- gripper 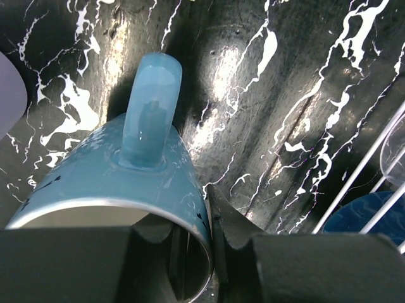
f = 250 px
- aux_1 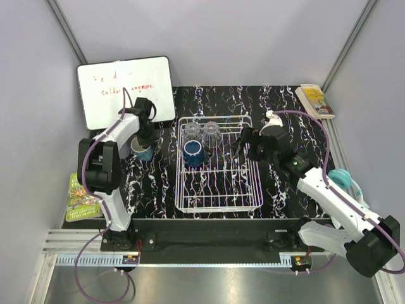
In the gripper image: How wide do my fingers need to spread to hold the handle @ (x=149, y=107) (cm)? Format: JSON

{"answer_cm": 1.5}

